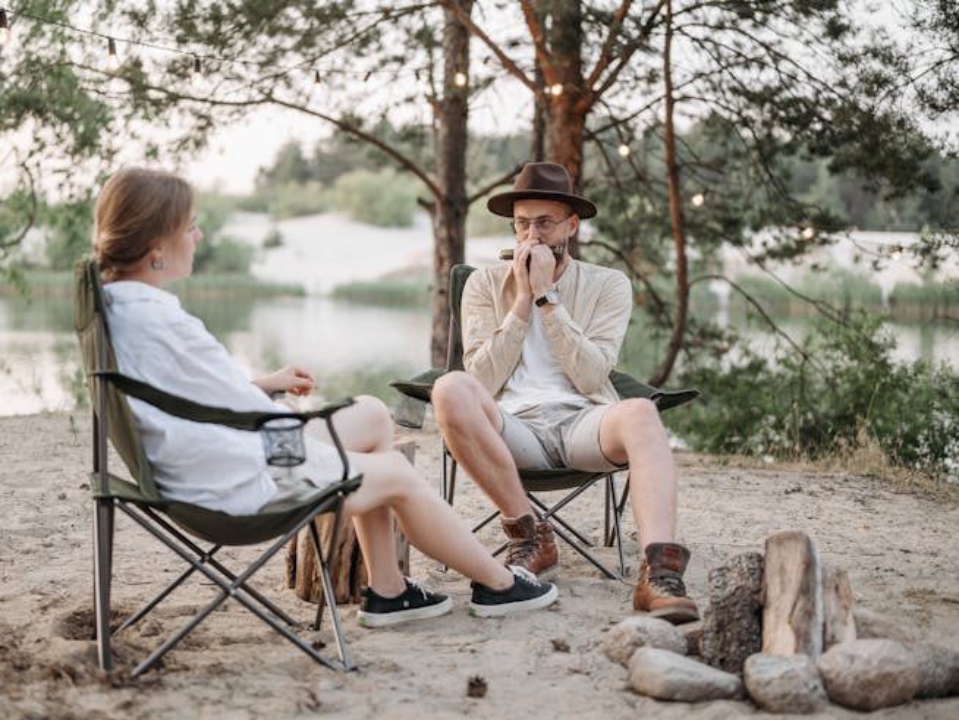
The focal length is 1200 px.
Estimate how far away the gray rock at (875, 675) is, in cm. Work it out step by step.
Edge pixels: (818, 671), (920, 671)
Actual span ~ 18.5 cm
Span in the image = 920 - 818 = 102 px
Depth = focal length * actual span / span in the image = 1200 * 18.5 / 102 = 217.6 cm
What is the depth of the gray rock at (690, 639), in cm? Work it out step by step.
Edge pixels: (698, 619), (698, 656)
Actual span ~ 7.7 cm
Span in the image = 656 - 619 = 37 px
Depth = focal length * actual span / span in the image = 1200 * 7.7 / 37 = 249.7 cm
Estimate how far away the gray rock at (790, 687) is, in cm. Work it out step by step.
Edge pixels: (743, 683), (822, 683)
Actual span ~ 14.2 cm
Span in the image = 822 - 743 = 79 px
Depth = focal length * actual span / span in the image = 1200 * 14.2 / 79 = 215.7 cm
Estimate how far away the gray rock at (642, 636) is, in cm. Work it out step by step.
Edge pixels: (602, 649), (684, 633)
Actual span ~ 17.5 cm
Span in the image = sqrt((684 - 602)**2 + (649 - 633)**2) = 84 px
Depth = focal length * actual span / span in the image = 1200 * 17.5 / 84 = 250.0 cm
